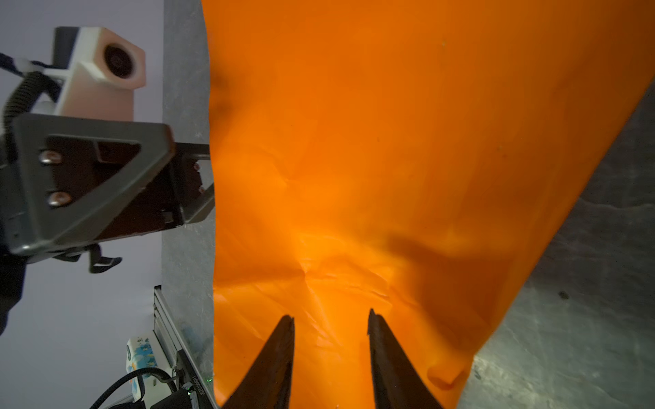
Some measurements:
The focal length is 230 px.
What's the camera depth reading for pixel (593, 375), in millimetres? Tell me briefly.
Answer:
Estimated at 94 millimeters.
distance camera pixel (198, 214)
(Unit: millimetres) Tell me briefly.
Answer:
197 millimeters, roughly.
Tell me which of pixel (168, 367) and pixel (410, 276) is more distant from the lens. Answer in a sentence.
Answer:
It would be pixel (168, 367).
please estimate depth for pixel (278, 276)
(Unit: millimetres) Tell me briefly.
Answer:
153 millimeters or so.
